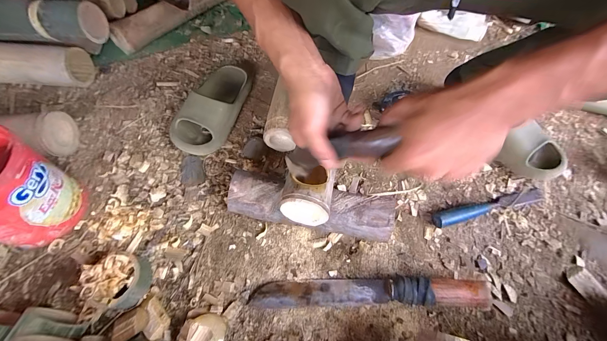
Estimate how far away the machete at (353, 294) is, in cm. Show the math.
Edges: (251, 292), (491, 291)
True span ≈ 36.0 cm
Span in pixels = √((491 − 251)² + (292 − 291)²) = 240 px
Focal length ≈ 260 px
Distance from the camera = focal length × true span / span in pixels = 260 × 36.0 / 240 = 39.0 cm
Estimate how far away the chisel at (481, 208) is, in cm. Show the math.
Edges: (432, 222), (541, 191)
True span ≈ 20.4 cm
Span in pixels = √((541 − 432)² + (222 − 191)²) = 113 px
Distance from the camera = focal length × true span / span in pixels = 260 × 20.4 / 113 = 46.9 cm
